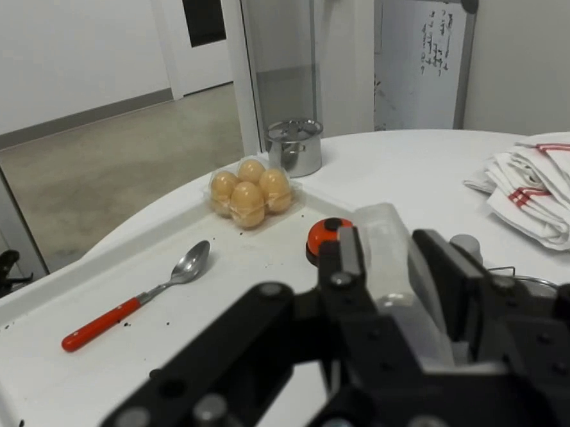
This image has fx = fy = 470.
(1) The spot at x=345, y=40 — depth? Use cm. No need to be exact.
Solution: ~100 centimeters.
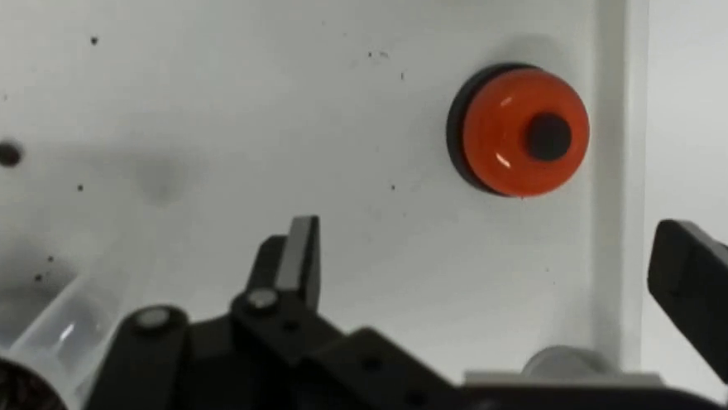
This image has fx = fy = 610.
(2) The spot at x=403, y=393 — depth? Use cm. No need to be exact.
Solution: ~9 centimeters.
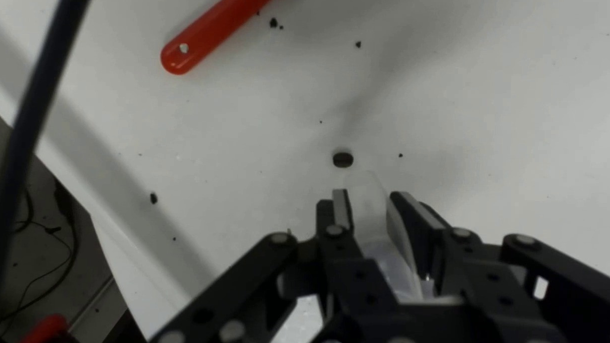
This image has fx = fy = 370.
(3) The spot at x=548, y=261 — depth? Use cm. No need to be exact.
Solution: ~11 centimeters.
